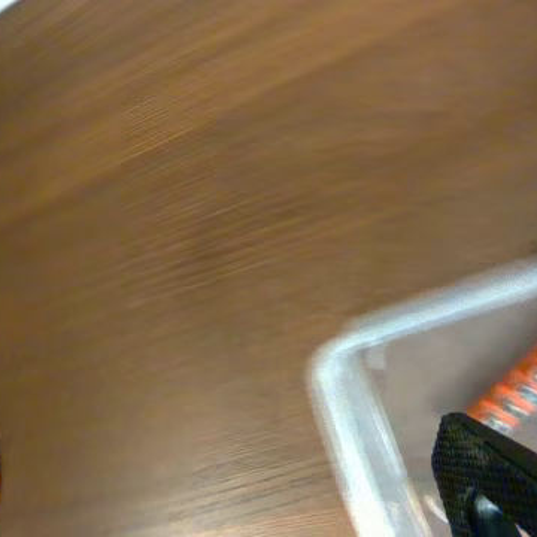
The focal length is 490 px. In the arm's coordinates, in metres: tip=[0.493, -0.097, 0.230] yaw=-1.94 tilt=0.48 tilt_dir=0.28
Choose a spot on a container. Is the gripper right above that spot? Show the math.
Container: at (419, 357)
Where the gripper would land: (322, 294)
Error right in the image ~ 0.063 m
Error up in the image ~ -0.037 m
Image right, in the arm's axes = (cos(yaw), sin(yaw)) = (cos(-1.94), sin(-1.94)) = (-0.361, -0.933)
Image up, in the arm's axes = (-sin(yaw), cos(yaw)) = (0.933, -0.361)
Move = error right * image right + error up * image up = 0.063 * (-0.361, -0.933) + (-0.037) * (0.933, -0.361) = (-0.057, -0.045) m
Goal = tip + move = (0.493, -0.097) + (-0.057, -0.045) = (0.436, -0.142) m
Length of the move = sqrt((-0.057)**2 + (-0.045)**2) = 0.073 m
Lined up (within 0.02 m)? 0.073 >= 0.02, so no
